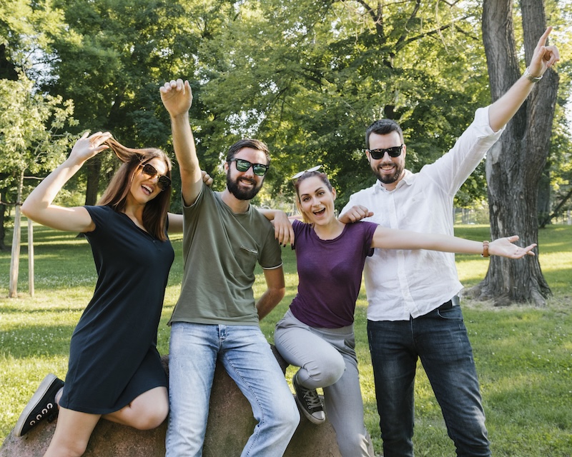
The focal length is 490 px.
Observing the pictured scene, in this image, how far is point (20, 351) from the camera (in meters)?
7.41

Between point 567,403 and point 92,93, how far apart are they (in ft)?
81.0

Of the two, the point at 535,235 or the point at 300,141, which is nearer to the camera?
the point at 535,235

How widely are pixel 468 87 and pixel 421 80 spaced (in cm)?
170

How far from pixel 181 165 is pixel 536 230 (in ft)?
29.6

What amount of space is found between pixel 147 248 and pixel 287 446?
177cm

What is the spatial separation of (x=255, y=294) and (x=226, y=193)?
7.94 metres

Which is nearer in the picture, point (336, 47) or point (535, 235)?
point (535, 235)

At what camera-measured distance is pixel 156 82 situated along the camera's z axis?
2677cm

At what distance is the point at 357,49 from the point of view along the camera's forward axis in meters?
17.9

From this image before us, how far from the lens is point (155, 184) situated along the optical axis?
11.5ft

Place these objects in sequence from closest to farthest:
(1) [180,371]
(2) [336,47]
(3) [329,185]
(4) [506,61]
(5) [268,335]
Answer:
(1) [180,371], (3) [329,185], (5) [268,335], (4) [506,61], (2) [336,47]

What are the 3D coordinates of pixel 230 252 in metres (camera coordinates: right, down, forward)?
(-0.40, 0.17, 3.54)

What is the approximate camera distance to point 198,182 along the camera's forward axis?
11.7 feet

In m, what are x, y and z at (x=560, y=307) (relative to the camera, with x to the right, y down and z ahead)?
(5.67, 1.63, 10.03)

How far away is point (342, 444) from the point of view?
135 inches

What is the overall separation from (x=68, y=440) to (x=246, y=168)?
7.06ft

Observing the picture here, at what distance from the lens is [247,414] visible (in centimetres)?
342

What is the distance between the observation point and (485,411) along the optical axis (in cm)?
546

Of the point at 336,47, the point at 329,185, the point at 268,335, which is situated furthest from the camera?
the point at 336,47

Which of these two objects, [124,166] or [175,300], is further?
[175,300]

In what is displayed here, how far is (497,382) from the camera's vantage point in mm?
6297

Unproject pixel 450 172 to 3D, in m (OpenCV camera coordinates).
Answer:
(1.25, -0.43, 3.71)
